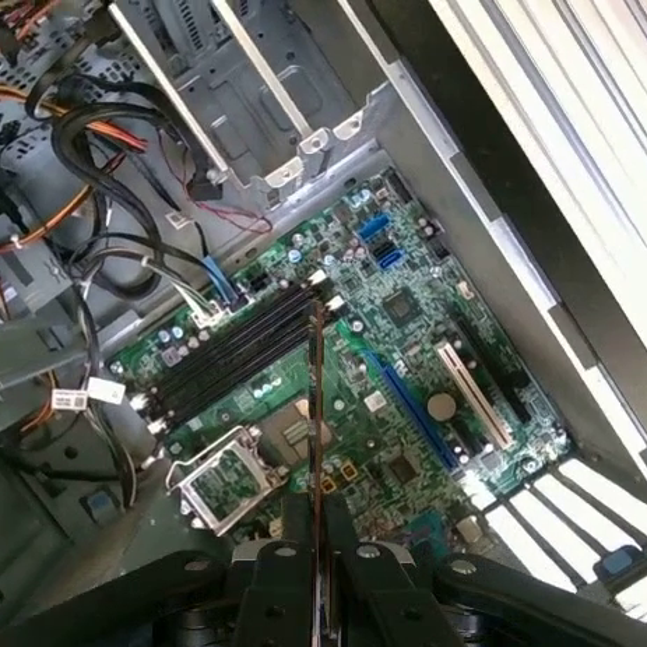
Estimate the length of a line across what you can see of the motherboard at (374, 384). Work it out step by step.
True size ~ 24.8 cm
Endpoints: (191, 514), (485, 307)
Apparent size = sqrt((485 - 191)**2 + (514 - 307)**2) = 360 px
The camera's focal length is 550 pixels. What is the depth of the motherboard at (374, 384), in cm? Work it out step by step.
Distance = focal length * true size / apparent size = 550 * 24.8 / 360 = 37.9 cm
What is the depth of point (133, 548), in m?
0.30
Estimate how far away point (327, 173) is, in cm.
37.9
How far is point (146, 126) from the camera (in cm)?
36.8
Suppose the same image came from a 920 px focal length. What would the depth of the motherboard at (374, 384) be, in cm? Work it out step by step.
Distance = focal length * true size / apparent size = 920 * 24.8 / 360 = 63.4 cm
